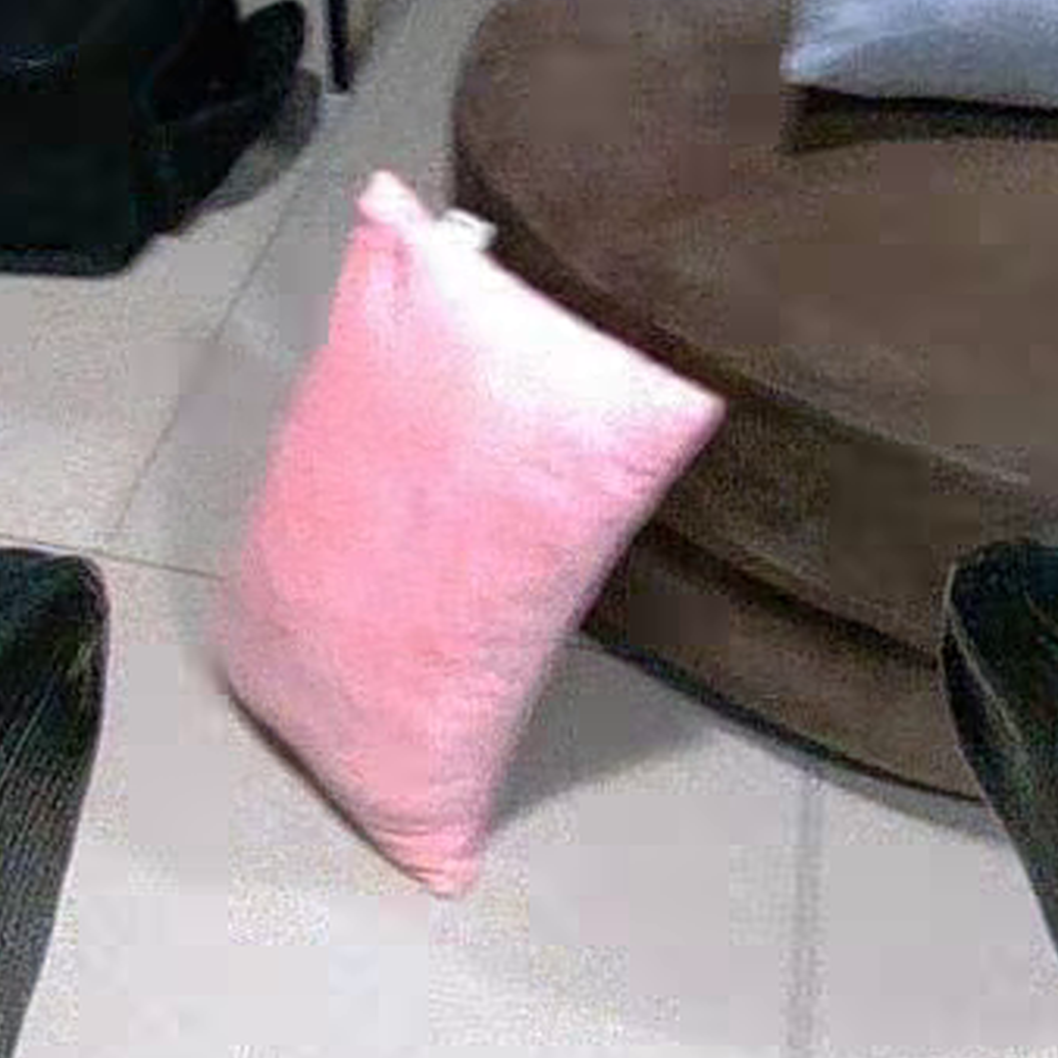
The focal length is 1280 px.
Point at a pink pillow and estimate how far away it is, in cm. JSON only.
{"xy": [474, 446], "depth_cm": 69.1}
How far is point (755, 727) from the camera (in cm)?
90.0
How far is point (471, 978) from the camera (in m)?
0.781
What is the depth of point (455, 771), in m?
0.755
